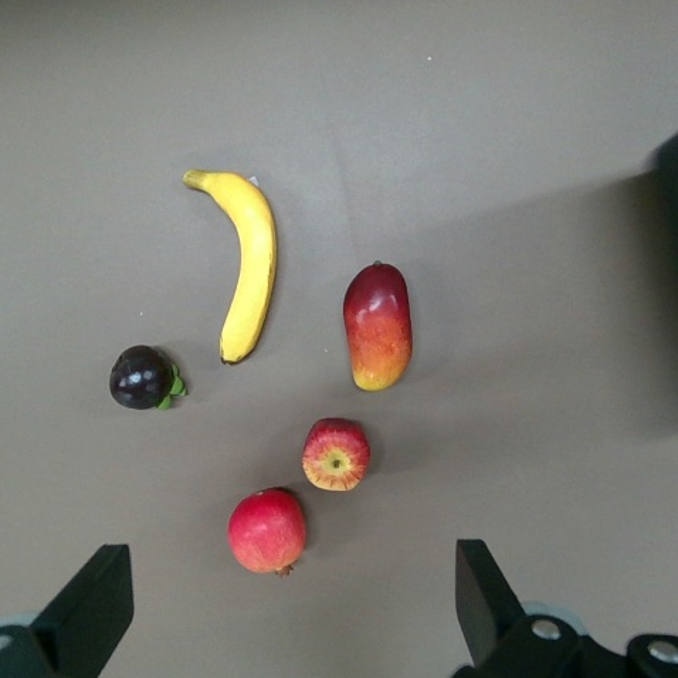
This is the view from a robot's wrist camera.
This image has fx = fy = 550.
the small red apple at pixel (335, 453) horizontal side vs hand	right
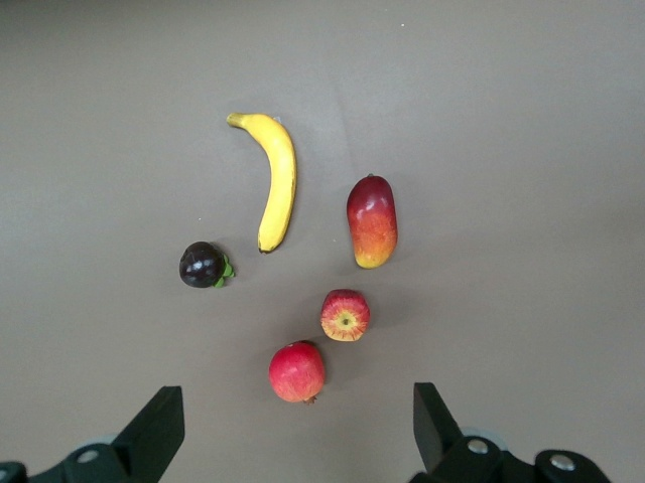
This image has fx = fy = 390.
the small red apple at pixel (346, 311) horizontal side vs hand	right
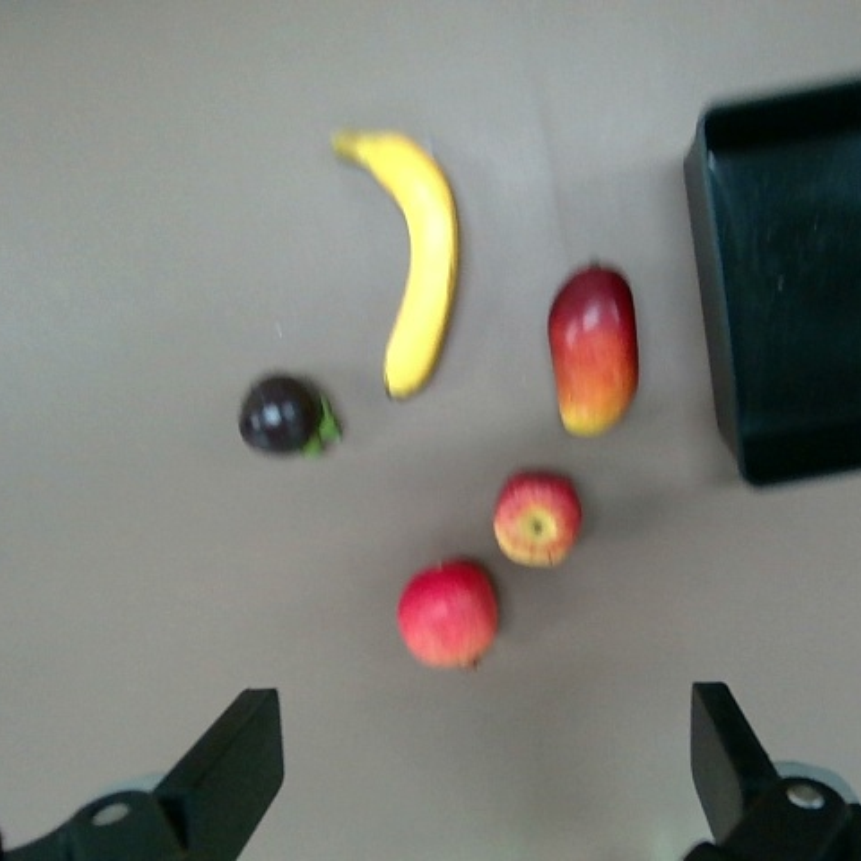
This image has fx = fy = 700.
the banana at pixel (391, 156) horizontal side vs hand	left
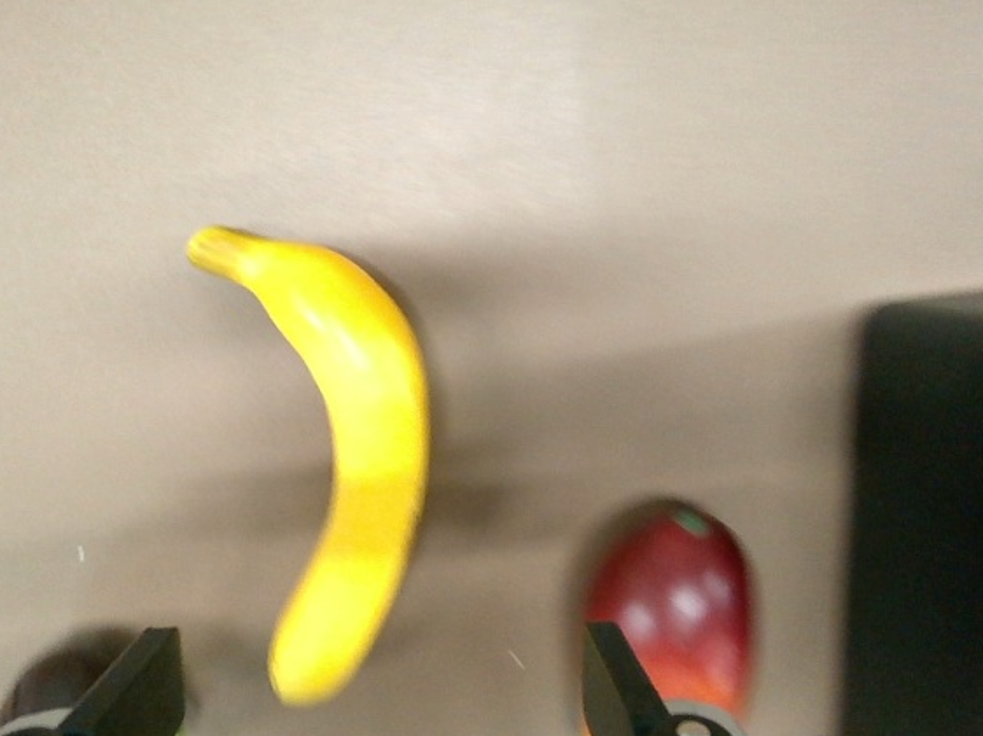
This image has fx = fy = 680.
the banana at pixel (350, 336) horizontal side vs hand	left
